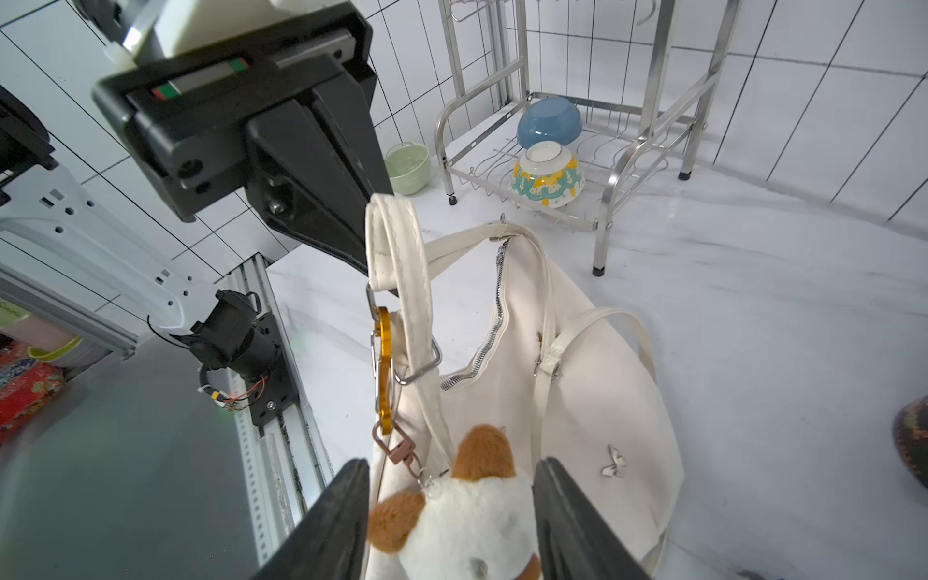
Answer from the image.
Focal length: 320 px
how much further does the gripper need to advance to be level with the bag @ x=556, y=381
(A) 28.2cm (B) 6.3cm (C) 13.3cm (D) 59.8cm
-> (C)
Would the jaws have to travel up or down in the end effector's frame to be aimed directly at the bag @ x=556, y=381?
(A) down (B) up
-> (A)
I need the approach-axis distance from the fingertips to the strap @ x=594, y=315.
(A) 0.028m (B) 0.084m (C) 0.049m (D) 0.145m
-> (D)
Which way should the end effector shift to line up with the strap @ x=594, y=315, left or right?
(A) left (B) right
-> (B)
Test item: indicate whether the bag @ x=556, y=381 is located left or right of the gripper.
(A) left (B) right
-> (B)
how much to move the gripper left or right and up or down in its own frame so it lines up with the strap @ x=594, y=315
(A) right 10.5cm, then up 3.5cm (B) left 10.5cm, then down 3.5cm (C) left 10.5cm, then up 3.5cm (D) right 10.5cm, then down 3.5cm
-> (D)
